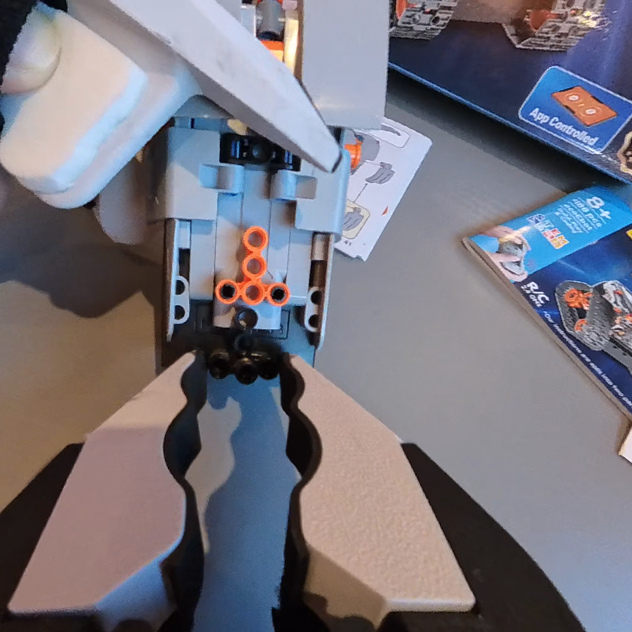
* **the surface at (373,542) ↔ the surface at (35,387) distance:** 14.5cm
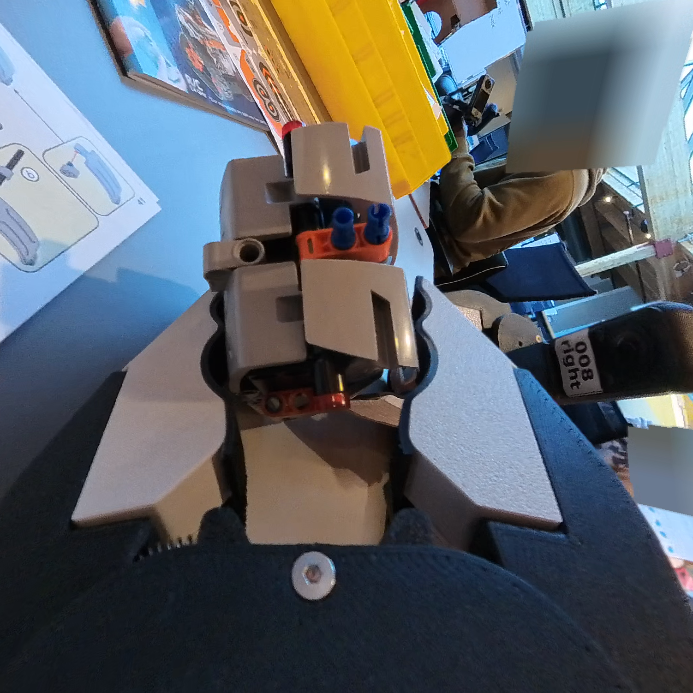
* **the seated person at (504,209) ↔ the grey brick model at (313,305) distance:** 106.6cm
